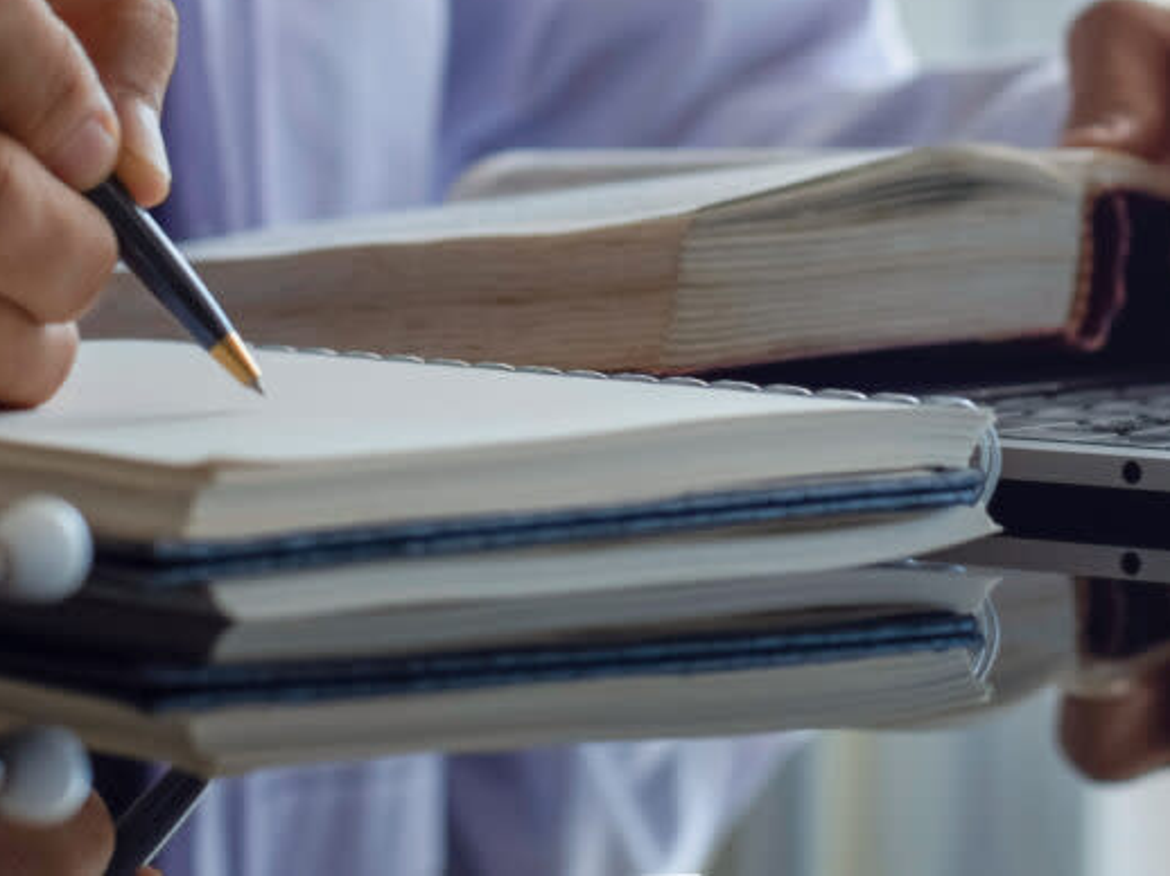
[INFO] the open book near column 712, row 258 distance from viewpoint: 67.7 cm.
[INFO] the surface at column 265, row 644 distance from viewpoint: 50.1 cm.
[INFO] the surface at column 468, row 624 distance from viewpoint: 51.5 cm.
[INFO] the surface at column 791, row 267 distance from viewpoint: 68.8 cm.
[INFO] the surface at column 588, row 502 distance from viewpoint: 51.3 cm.
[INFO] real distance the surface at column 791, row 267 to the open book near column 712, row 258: 1.9 cm.
